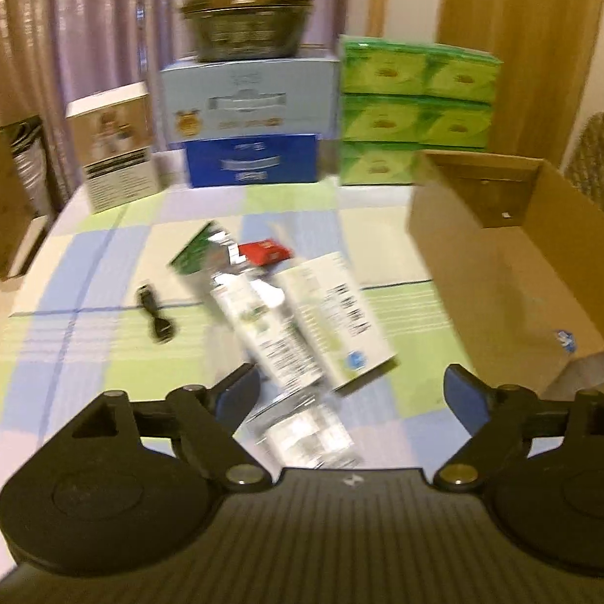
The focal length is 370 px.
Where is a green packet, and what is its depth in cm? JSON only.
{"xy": [195, 253], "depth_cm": 41.1}
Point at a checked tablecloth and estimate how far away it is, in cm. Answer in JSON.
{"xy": [112, 272], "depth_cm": 42.1}
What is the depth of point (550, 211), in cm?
49.5
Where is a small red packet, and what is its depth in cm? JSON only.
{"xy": [266, 251], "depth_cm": 43.3}
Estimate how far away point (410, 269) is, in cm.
48.0
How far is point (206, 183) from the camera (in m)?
0.58
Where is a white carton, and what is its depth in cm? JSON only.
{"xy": [339, 321], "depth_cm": 34.3}
